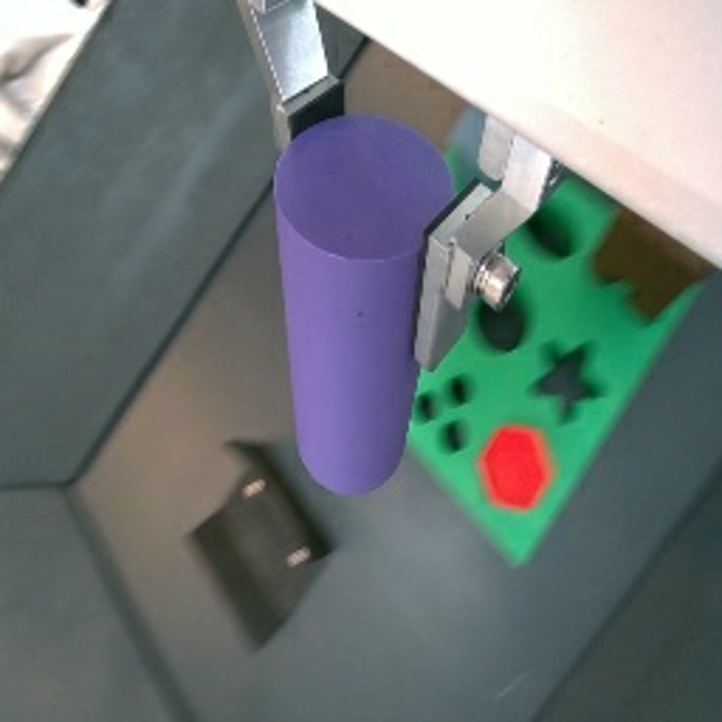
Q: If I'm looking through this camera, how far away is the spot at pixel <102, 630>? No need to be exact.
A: 20 inches
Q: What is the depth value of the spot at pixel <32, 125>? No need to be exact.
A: 18 inches
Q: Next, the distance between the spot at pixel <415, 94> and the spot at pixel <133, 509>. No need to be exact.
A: 20 inches
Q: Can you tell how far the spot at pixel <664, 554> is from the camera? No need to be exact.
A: 15 inches
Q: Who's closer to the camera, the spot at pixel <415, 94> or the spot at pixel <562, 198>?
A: the spot at pixel <562, 198>
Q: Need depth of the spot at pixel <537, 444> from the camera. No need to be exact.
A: 13 inches
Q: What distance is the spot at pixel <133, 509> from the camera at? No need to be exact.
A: 21 inches
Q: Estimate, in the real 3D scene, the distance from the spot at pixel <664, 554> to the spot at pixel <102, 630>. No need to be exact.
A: 23 inches
